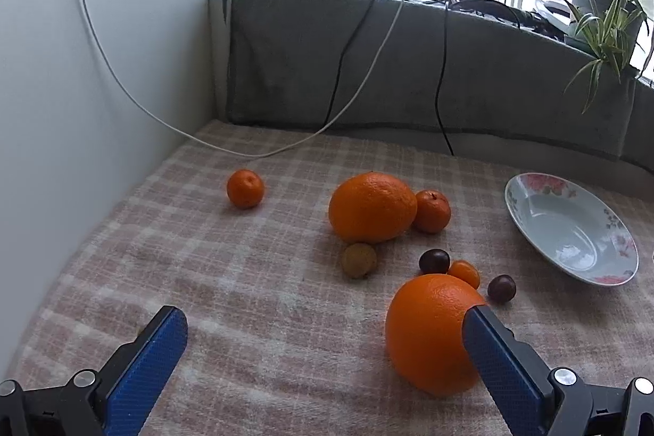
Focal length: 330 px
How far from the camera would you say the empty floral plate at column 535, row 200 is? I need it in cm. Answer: 32.3 centimeters
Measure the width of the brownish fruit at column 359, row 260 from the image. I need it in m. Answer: 0.029 meters
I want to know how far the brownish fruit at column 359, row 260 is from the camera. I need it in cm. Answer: 24.7 centimeters
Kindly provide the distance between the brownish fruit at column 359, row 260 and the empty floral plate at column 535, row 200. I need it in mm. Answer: 233 millimeters
